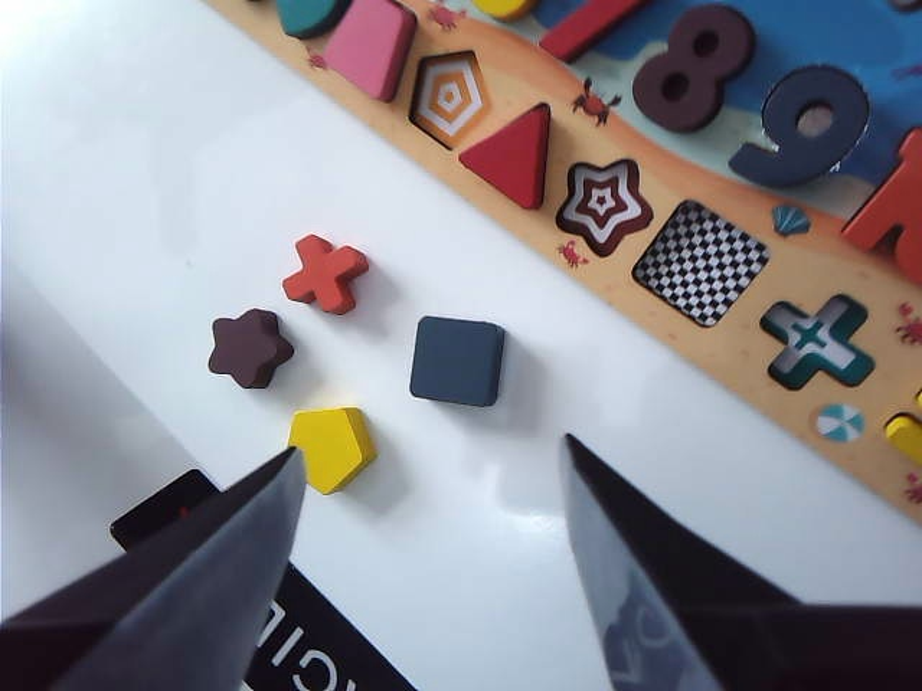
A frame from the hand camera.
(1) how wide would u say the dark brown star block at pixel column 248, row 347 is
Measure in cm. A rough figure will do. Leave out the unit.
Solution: 3
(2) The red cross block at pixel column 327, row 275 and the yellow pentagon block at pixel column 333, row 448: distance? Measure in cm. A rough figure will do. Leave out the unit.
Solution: 7
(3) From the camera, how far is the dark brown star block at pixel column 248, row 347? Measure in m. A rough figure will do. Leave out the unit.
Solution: 0.28
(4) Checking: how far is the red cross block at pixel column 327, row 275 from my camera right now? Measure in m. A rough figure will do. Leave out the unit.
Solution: 0.27
